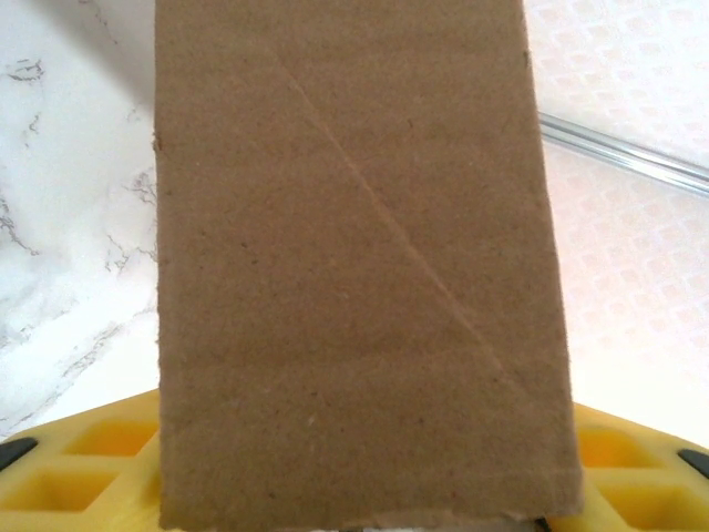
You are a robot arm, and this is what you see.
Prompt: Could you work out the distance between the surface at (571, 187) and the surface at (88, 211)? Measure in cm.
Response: The surface at (88, 211) lies at a distance from the surface at (571, 187) of about 83.0 cm.

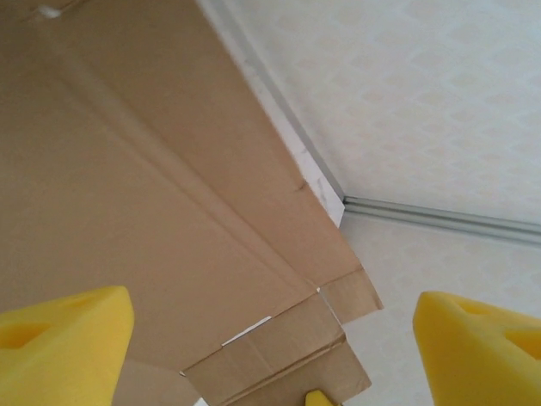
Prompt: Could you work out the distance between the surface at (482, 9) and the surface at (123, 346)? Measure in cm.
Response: The surface at (123, 346) lies at a distance from the surface at (482, 9) of about 35.2 cm.

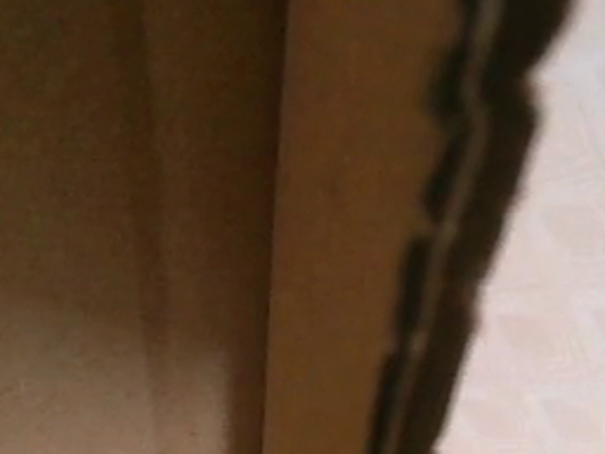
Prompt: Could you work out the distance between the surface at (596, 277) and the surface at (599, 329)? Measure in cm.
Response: The surface at (599, 329) lies at a distance from the surface at (596, 277) of about 2.5 cm.

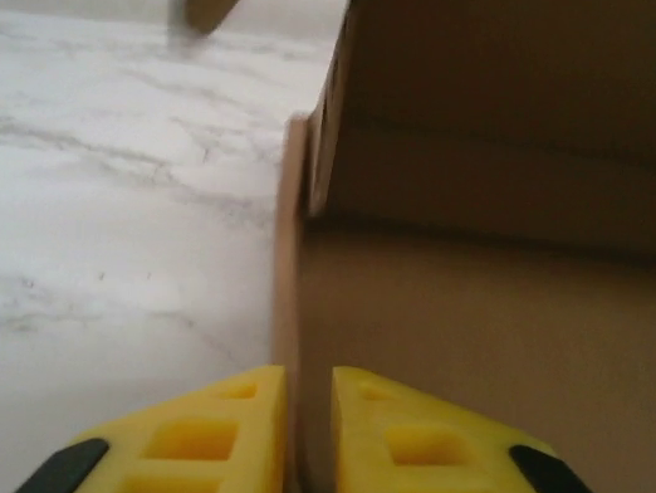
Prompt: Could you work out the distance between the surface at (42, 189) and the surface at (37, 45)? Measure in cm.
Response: The surface at (37, 45) lies at a distance from the surface at (42, 189) of about 19.8 cm.

